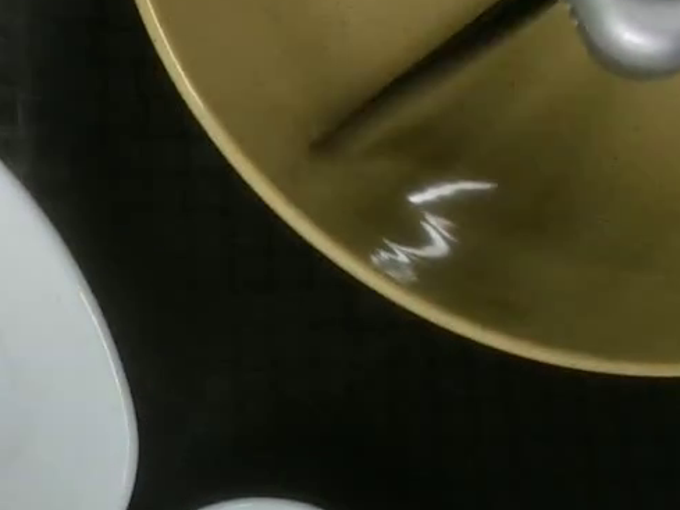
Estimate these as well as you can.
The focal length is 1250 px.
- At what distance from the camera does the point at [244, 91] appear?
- It's roughly 30.5 centimeters from the lens.
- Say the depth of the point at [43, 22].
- Roughly 32.9 centimeters.
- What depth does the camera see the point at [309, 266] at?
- It's 33.5 centimeters away.
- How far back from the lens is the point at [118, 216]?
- About 32.1 centimeters.
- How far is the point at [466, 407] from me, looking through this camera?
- I'd say 33.9 centimeters.
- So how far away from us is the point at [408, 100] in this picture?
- Somewhere near 34.5 centimeters.
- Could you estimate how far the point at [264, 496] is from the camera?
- Looks like 31.4 centimeters.
